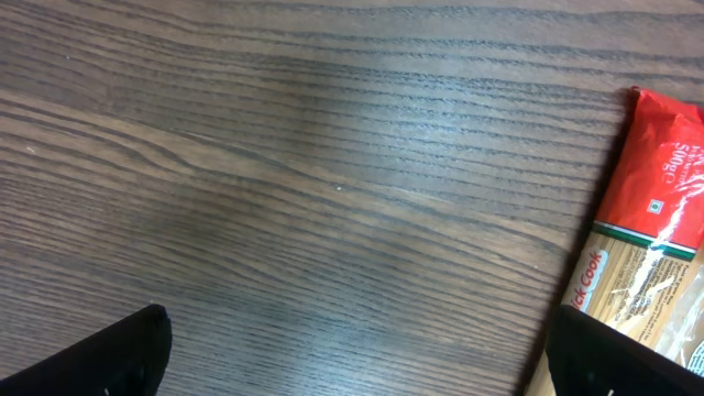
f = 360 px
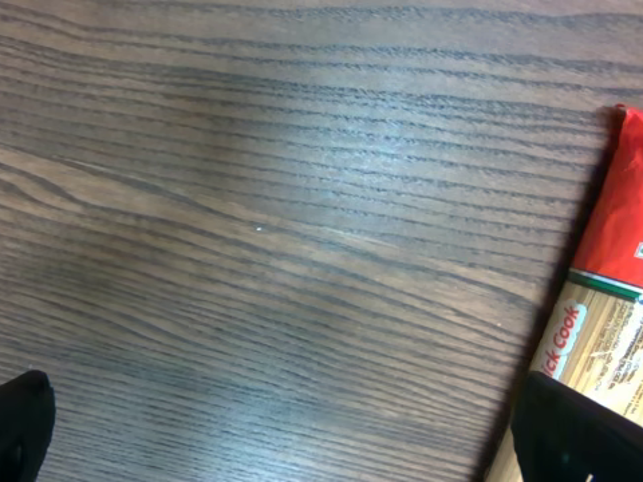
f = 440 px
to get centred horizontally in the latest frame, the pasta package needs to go left.
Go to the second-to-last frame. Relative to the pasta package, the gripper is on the left.
